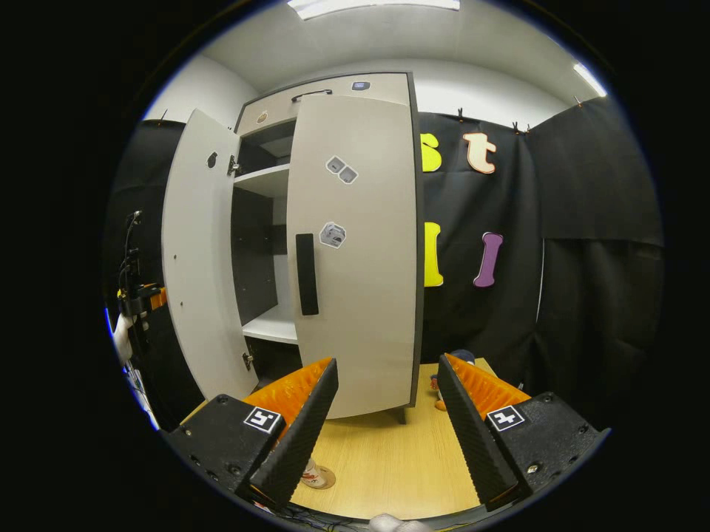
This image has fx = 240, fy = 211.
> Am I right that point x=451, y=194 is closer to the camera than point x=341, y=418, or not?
no
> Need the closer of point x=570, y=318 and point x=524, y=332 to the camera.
The nearer one is point x=570, y=318.
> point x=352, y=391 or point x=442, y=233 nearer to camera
Point x=352, y=391, it seems.
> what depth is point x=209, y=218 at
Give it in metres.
Point x=209, y=218 sits about 0.487 metres away.
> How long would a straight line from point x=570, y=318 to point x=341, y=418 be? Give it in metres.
About 1.112 metres, straight-line.
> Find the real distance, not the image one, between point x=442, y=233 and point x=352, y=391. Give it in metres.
I get 0.754 metres.
